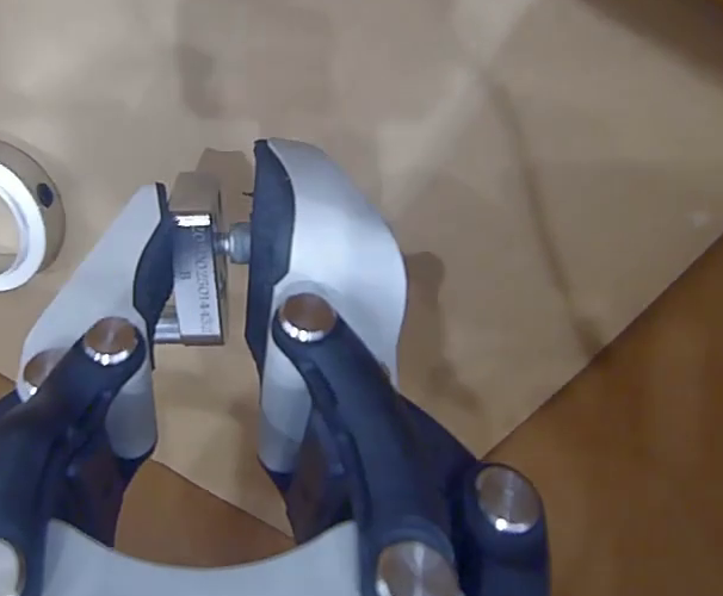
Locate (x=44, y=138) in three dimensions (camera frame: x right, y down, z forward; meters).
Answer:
(-0.095, -0.046, 0.151)

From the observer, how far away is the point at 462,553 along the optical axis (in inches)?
3.00

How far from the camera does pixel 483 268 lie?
0.568 feet

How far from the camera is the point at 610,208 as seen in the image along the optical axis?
0.163 m

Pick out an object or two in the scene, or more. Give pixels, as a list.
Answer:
- metal ring (55, 227)

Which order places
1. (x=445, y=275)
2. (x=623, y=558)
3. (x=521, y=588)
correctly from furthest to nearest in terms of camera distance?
1. (x=445, y=275)
2. (x=623, y=558)
3. (x=521, y=588)

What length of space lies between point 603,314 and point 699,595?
0.252 ft

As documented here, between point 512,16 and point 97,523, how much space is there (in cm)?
13.6

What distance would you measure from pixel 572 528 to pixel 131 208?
5.01 inches

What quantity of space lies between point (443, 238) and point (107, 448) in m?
0.111

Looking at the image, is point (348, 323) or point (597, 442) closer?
point (348, 323)

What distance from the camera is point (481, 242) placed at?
6.65 inches

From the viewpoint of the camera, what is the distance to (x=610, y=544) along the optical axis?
0.144m

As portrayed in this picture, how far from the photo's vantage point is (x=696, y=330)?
15.5 cm

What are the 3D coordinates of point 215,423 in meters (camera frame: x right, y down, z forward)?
(-0.053, 0.045, 0.207)

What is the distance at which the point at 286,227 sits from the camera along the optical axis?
0.095m

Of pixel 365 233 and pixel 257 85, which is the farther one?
pixel 257 85

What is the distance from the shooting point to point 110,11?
5.20 inches
